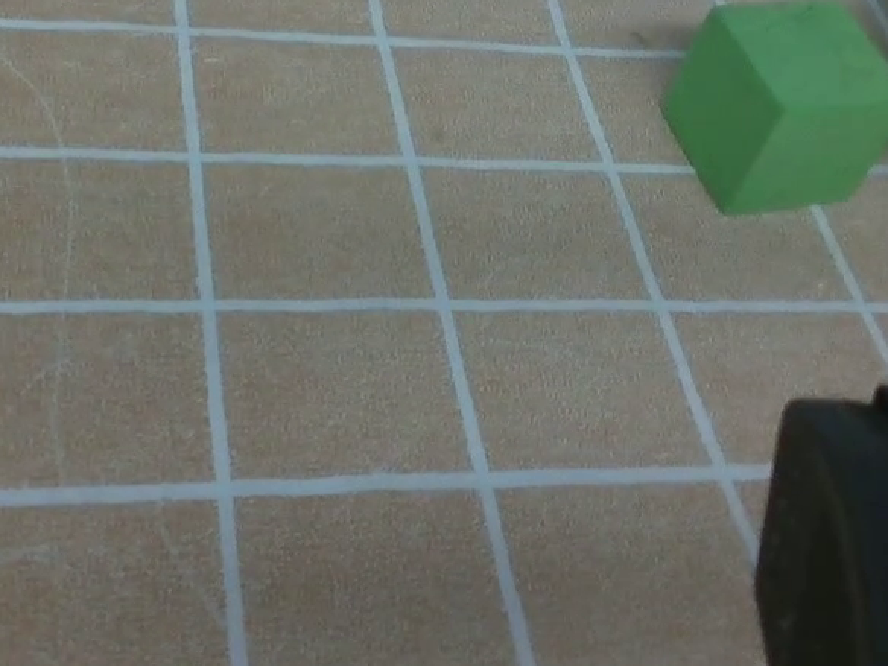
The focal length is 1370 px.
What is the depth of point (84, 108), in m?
0.285
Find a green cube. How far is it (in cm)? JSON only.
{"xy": [782, 104], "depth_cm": 28.4}
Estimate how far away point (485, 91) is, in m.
0.316
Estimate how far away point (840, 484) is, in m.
0.100
